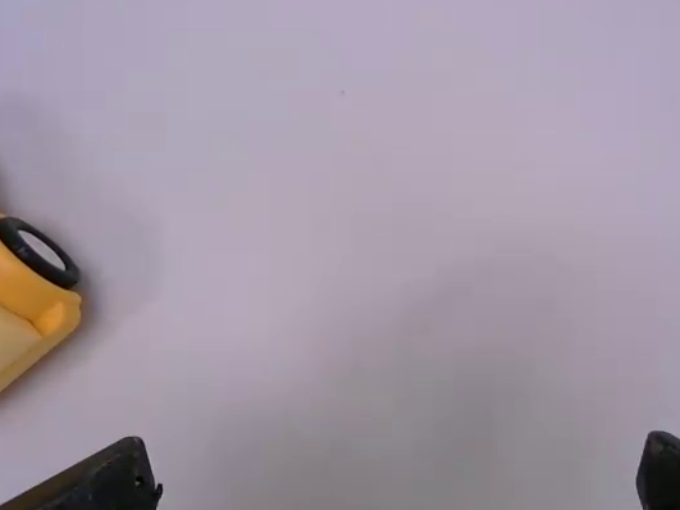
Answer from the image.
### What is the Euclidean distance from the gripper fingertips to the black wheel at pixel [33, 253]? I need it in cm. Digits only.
11.9

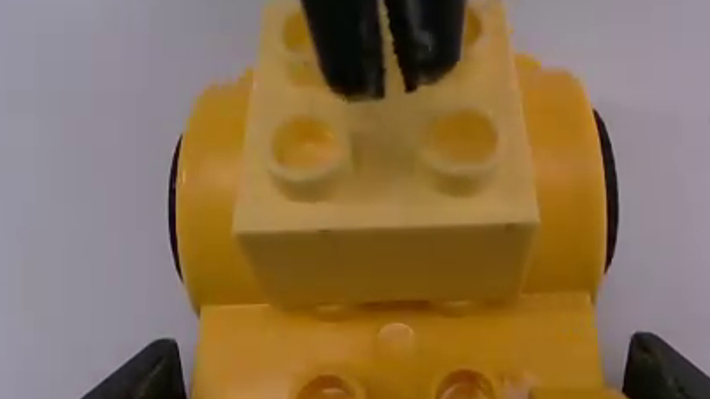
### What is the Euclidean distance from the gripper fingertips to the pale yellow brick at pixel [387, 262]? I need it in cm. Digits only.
2.6

